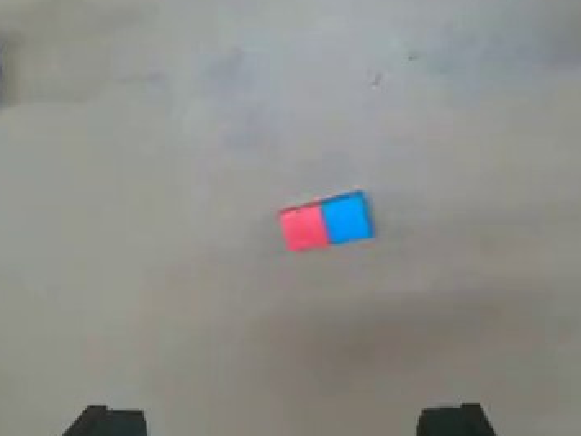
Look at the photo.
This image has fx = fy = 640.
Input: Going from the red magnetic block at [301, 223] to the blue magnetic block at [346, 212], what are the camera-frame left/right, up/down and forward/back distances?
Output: right 3.6 cm, up 0.9 cm, back 0.5 cm
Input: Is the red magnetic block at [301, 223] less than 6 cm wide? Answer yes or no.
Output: yes
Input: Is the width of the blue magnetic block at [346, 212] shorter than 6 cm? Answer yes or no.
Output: yes
